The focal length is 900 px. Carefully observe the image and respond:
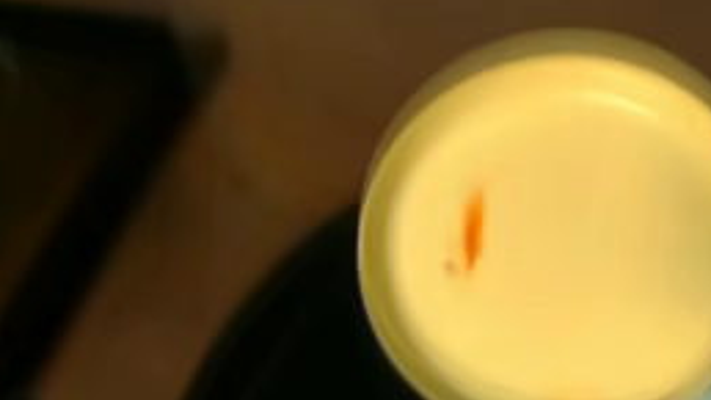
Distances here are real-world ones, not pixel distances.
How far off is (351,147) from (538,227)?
0.421ft

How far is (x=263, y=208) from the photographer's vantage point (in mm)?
492

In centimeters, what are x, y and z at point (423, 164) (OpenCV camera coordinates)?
(3.4, -1.8, 43.6)

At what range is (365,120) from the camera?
0.507m

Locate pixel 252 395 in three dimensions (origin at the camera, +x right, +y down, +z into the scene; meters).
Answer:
(-0.045, 0.088, 0.426)

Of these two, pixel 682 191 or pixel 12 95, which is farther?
pixel 12 95

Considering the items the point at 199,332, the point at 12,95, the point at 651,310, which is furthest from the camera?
the point at 12,95

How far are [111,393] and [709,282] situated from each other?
0.285 m

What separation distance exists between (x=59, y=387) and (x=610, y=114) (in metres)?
0.300

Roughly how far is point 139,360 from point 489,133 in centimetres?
20.3

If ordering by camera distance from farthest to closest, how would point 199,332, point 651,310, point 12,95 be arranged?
point 12,95 → point 199,332 → point 651,310

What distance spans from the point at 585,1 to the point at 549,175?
0.476 ft

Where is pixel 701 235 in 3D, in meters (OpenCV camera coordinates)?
(0.156, 0.016, 0.389)

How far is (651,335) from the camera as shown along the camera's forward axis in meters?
0.377

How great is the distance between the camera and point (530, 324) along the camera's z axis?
39.7 centimetres

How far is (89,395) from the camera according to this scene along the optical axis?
45.7 cm

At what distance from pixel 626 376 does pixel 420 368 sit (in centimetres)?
8.8

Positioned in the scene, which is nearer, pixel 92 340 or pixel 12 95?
pixel 92 340

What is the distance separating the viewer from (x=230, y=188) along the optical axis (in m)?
0.506

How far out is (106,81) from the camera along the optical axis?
1.887 ft

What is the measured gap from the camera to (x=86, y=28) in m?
0.566

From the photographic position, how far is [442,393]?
1.264ft
